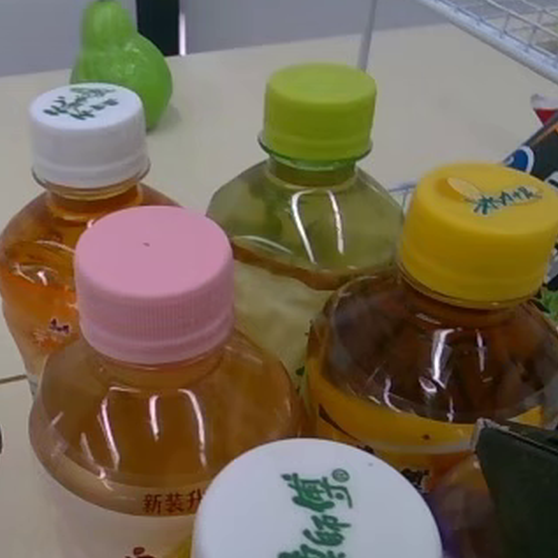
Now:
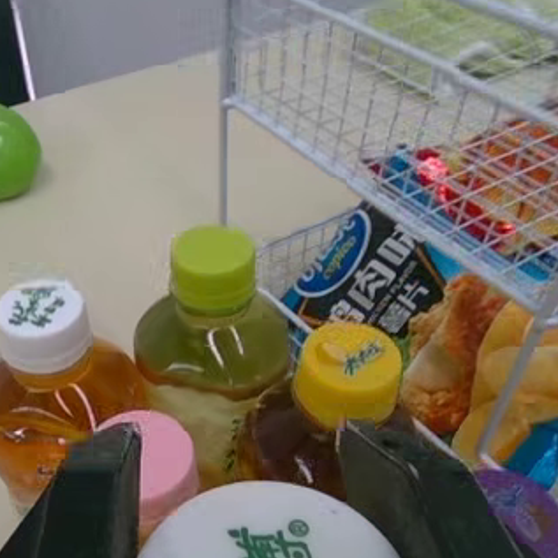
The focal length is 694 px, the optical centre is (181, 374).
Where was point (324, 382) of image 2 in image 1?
[443, 220]
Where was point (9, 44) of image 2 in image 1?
[169, 7]
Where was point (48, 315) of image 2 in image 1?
[93, 111]
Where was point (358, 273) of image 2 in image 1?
hidden
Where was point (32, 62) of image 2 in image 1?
[189, 30]
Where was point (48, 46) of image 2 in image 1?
[208, 15]
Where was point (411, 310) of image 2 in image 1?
out of view
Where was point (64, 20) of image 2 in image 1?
out of view
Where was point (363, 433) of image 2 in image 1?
on the gripper
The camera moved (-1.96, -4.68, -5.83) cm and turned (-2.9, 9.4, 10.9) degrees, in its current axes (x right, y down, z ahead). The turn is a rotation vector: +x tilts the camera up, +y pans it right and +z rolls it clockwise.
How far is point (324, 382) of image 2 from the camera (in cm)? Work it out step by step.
Same point in image 1: (443, 220)
Lens distortion: small
Without the rotation = (443, 220) rotated by (2.9, -9.4, -10.9) degrees = (287, 155)
Disparity in y = 155 - 382 = -227 px
Pixels from centre = 155 - 374 = -219 px
Depth = (focal length * move down - pixels from centre * move ahead) / disparity = (694 * (-4.68) - (-219) * (-5.83)) / (-227) = (-3247.92 - 1276.77) / (-227) = -4524.69 / (-227) = 19.9 cm
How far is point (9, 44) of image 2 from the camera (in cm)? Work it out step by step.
Same point in image 1: (169, 7)
Lens distortion: small
Without the rotation = (169, 7) rotated by (2.9, -9.4, -10.9) degrees = (-25, -29)
Disparity in y = -29 - 44 = -73 px
Pixels from centre = -29 - 374 = -403 px
Depth = (focal length * move down - pixels from centre * move ahead) / disparity = (694 * (-4.68) - (-403) * (-5.83)) / (-73) = (-3247.92 - 2349.49) / (-73) = -5597.41 / (-73) = 76.7 cm
